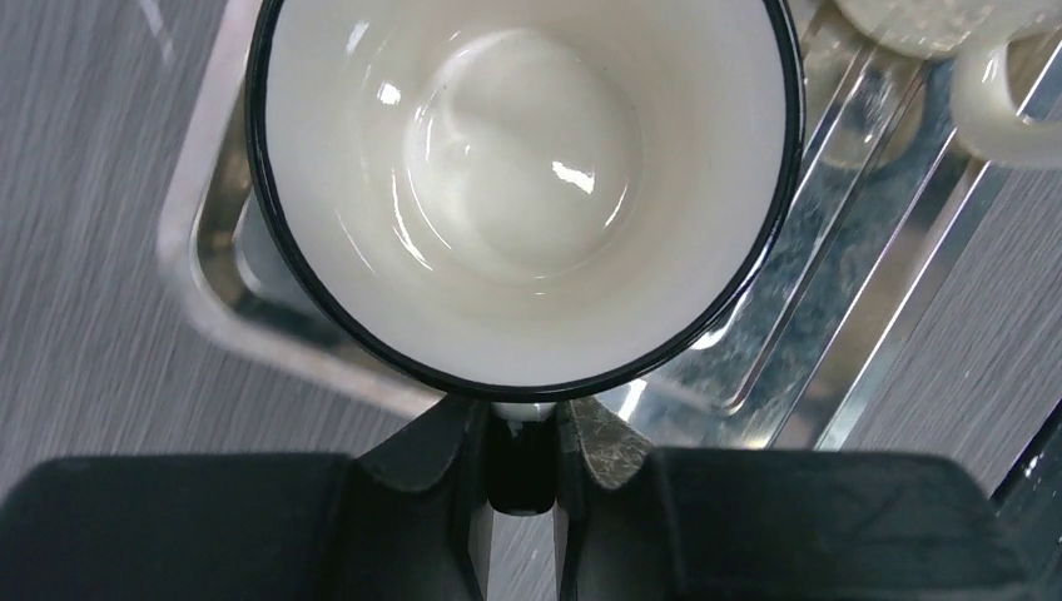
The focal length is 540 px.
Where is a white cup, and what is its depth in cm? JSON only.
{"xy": [525, 157], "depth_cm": 11.4}
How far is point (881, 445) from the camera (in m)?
0.228
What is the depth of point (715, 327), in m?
0.207
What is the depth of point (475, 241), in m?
0.114
